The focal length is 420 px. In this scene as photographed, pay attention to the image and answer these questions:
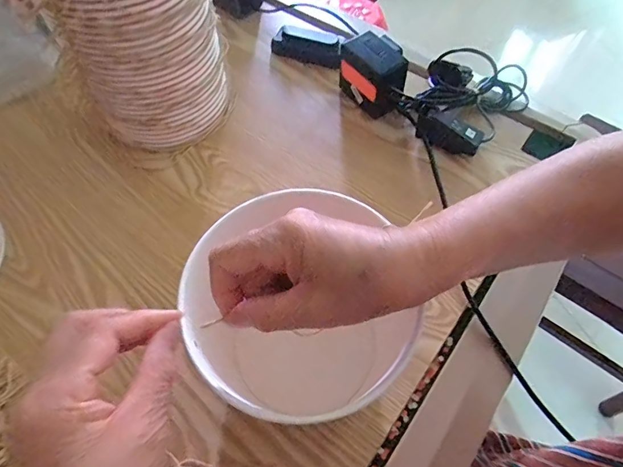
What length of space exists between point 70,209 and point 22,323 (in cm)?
13.3

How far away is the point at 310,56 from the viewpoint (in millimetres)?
591

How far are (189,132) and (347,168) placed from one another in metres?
0.20

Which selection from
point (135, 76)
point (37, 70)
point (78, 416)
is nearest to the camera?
point (78, 416)

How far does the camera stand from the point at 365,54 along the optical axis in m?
0.50

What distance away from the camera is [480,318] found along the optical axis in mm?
403

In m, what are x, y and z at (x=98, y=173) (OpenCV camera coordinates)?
(-0.254, -0.071, 0.500)

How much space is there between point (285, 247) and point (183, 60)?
12.01 inches

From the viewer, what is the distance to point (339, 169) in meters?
0.50

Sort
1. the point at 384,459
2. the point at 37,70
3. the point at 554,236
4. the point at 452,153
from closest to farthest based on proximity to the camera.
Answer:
the point at 554,236
the point at 384,459
the point at 452,153
the point at 37,70

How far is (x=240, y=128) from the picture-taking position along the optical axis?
21.02 inches

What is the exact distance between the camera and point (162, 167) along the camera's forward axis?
19.89 inches

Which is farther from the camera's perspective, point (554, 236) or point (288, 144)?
point (288, 144)

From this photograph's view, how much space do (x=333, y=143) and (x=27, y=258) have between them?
0.36 m

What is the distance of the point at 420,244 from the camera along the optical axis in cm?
23.0

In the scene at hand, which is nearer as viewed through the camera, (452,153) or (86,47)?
(86,47)

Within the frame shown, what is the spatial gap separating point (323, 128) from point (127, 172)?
245mm

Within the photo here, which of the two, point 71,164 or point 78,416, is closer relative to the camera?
point 78,416

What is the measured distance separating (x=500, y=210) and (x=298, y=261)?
11.9 centimetres

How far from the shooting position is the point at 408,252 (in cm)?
22.7

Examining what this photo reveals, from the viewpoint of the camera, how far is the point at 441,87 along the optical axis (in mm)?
499

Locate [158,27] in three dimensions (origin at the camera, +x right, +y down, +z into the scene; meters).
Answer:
(-0.144, -0.194, 0.395)

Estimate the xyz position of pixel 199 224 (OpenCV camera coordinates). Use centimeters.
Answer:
(-12.5, -1.0, 46.5)
